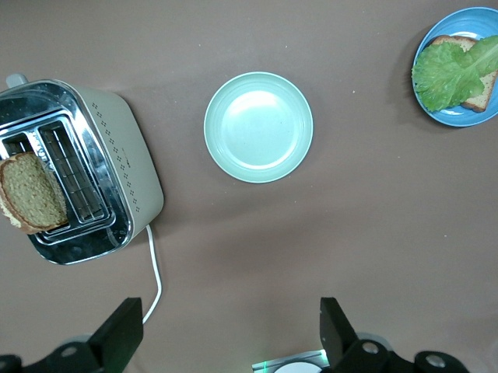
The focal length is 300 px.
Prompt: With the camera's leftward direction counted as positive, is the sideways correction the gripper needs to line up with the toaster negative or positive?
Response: positive

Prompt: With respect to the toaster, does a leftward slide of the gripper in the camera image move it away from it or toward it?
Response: toward it

